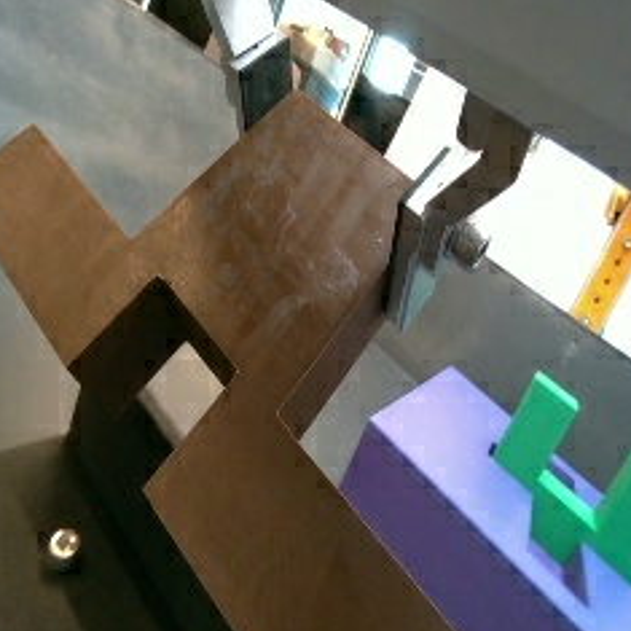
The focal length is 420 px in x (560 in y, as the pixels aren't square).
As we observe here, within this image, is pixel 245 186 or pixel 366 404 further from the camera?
pixel 366 404

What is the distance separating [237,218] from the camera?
116 mm

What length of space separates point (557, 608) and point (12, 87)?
42.1 centimetres

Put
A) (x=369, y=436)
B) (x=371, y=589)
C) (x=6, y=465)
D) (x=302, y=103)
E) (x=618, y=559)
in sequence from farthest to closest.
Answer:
(x=618, y=559) > (x=369, y=436) > (x=6, y=465) > (x=302, y=103) > (x=371, y=589)

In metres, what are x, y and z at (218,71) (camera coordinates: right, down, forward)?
(-0.122, -0.231, 0.523)

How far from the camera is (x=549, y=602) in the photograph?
0.676 feet

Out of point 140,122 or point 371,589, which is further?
point 140,122

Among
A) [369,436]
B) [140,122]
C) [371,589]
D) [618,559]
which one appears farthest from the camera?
[140,122]

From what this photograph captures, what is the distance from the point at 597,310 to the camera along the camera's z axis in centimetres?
50.8

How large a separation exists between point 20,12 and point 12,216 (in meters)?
0.289

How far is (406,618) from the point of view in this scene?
7.9cm

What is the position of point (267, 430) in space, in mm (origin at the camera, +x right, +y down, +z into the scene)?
(-11, 19, 93)

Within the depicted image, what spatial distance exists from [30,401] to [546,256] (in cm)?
59.4

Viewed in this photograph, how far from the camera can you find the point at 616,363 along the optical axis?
18.09 inches

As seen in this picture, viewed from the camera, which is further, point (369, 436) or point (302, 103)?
point (369, 436)

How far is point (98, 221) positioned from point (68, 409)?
0.131 metres

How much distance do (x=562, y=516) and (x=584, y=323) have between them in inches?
9.92

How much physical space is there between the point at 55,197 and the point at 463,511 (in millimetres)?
216

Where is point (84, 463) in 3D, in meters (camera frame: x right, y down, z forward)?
(-0.104, 0.050, 0.186)

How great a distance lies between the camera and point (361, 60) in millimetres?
2677

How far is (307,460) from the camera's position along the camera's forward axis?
91mm

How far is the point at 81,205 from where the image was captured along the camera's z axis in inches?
4.62

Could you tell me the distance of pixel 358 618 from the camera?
0.258ft
